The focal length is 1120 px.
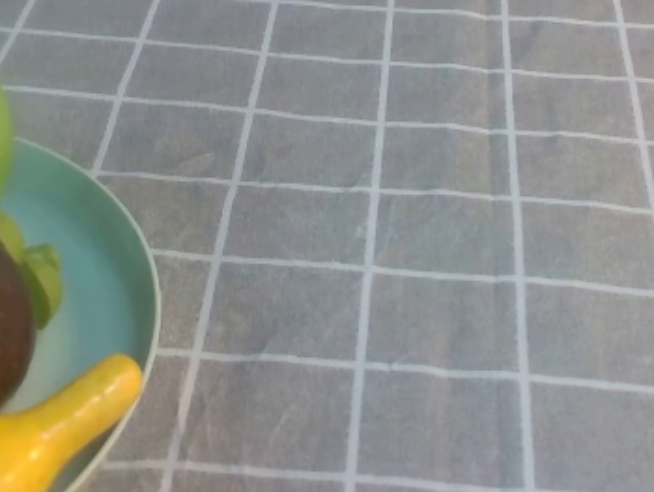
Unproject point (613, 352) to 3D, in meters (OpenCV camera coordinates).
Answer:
(0.099, 0.037, 0.386)

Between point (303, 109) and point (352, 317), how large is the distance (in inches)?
4.95

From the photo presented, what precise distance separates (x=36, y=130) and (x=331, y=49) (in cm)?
14.1

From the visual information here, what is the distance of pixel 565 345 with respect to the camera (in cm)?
38.8

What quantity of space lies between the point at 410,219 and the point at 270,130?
0.258ft

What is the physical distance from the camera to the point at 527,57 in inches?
20.77

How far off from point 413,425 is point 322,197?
0.383 feet

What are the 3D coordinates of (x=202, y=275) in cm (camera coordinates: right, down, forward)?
(-4.4, 1.1, 40.4)

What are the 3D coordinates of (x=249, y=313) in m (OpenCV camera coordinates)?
(-0.027, 0.023, 0.392)

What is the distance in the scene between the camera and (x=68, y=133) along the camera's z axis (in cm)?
46.3

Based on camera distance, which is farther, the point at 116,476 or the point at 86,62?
the point at 86,62

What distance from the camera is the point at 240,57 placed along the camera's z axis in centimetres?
51.2

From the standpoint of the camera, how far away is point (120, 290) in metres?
0.382

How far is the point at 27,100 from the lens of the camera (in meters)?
0.479

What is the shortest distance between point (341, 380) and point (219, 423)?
43 mm

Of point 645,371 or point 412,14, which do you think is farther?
point 412,14

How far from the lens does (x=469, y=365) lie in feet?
1.242

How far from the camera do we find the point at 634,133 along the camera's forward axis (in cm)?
48.6

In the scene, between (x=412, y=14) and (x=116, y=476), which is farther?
(x=412, y=14)

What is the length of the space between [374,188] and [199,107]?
8.9cm

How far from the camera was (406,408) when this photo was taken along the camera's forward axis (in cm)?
36.3
